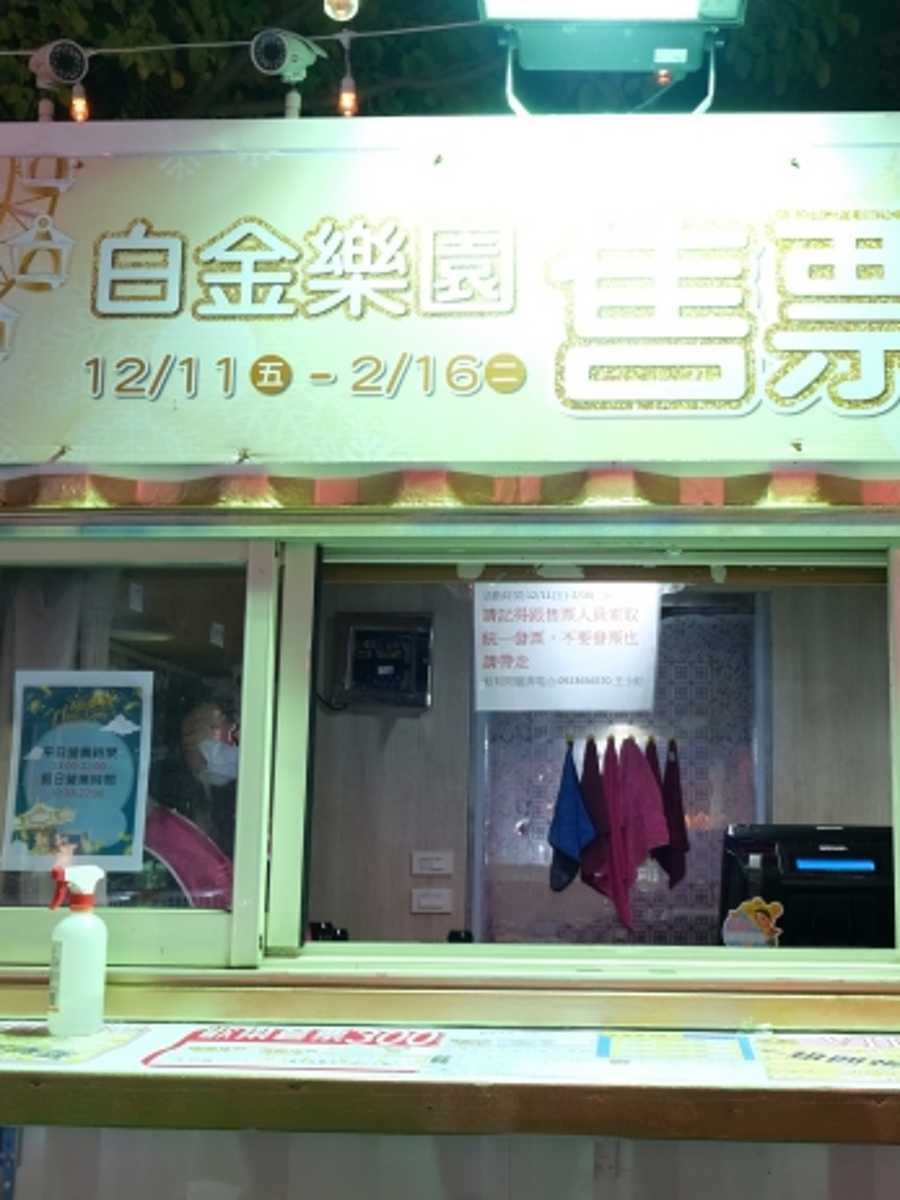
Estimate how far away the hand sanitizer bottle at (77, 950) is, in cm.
205.8
